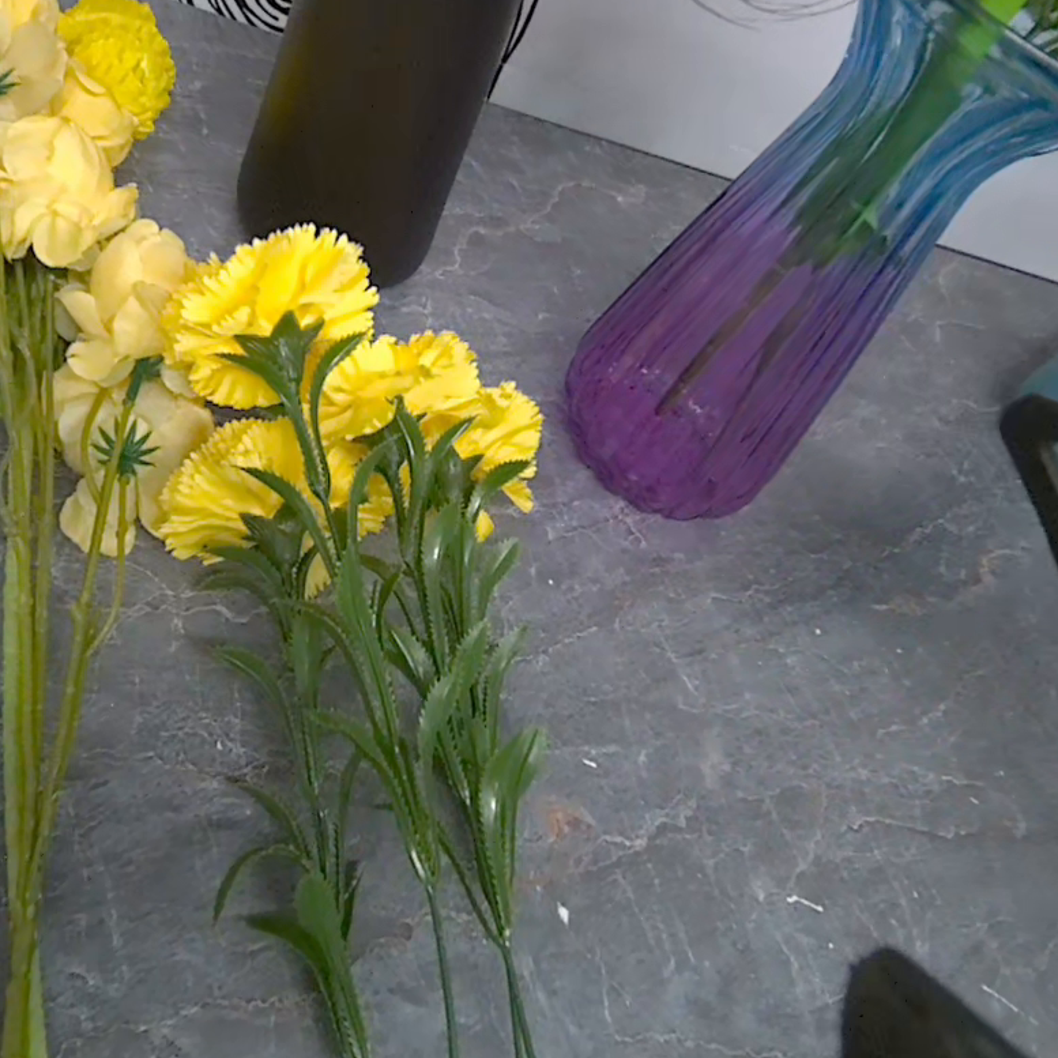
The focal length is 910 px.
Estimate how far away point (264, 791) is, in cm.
28.5
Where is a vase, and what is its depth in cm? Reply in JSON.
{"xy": [706, 373], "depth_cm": 37.4}
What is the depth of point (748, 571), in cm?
42.6
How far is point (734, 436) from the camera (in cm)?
38.8
